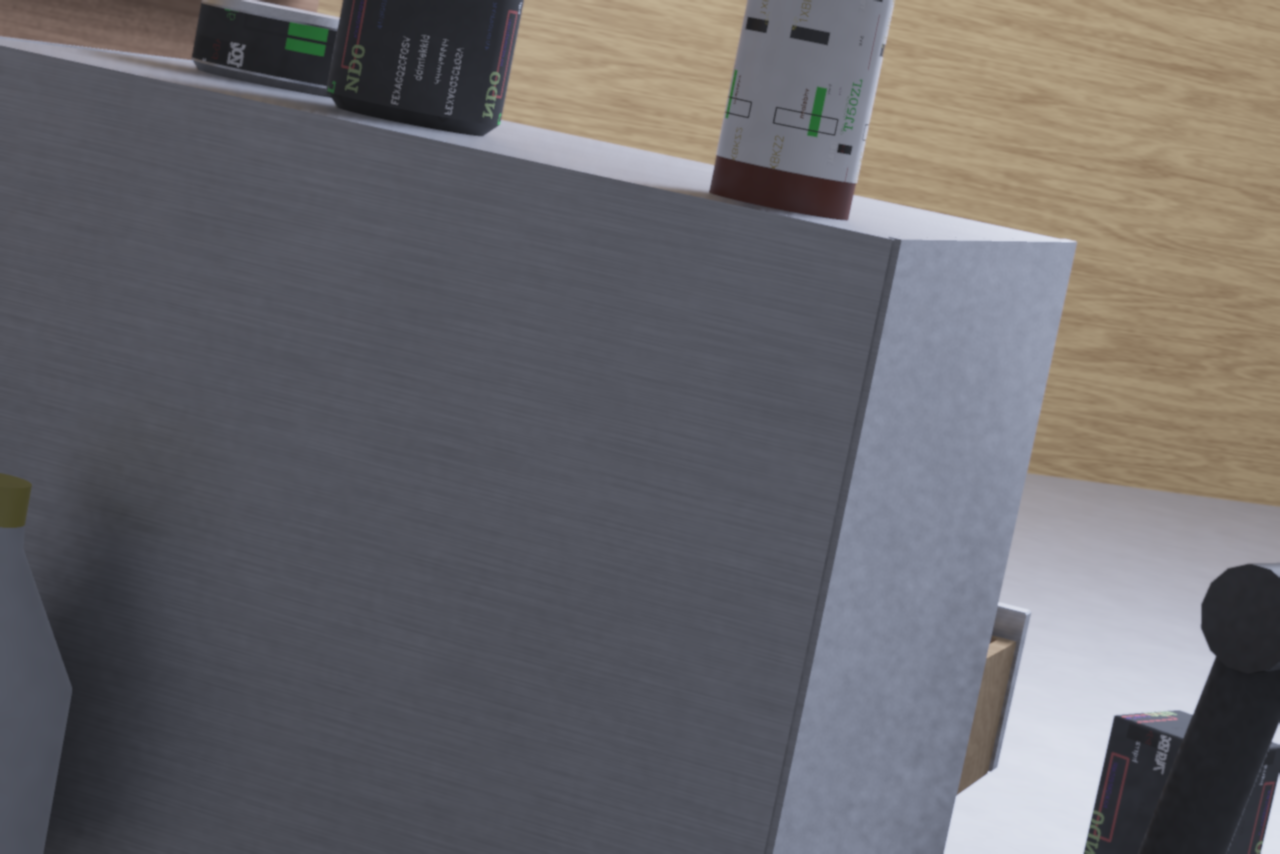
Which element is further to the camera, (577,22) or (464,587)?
(577,22)

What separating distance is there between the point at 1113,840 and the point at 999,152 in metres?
2.754

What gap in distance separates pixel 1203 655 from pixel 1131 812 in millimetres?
1533

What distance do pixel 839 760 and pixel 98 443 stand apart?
12.77 inches

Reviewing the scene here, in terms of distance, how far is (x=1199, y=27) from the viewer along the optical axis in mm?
4515

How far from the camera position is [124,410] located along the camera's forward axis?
1.218m

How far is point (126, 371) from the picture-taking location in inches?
47.91

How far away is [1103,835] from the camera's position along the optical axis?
5.716 feet

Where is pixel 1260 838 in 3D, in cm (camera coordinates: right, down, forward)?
(35.9, 23.8, 175.2)

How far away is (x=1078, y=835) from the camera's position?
2302 millimetres

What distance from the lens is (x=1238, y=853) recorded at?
173.6 cm

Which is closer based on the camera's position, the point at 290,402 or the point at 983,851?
the point at 290,402

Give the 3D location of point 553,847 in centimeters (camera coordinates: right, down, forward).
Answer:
(-3.3, 16.2, 116.6)

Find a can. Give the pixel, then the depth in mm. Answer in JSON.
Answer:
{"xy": [265, 44], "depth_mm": 1342}

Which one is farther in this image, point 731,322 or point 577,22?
point 577,22

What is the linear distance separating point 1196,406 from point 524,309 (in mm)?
3611

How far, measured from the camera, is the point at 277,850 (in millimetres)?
1206

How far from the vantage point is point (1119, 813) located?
173.6 cm
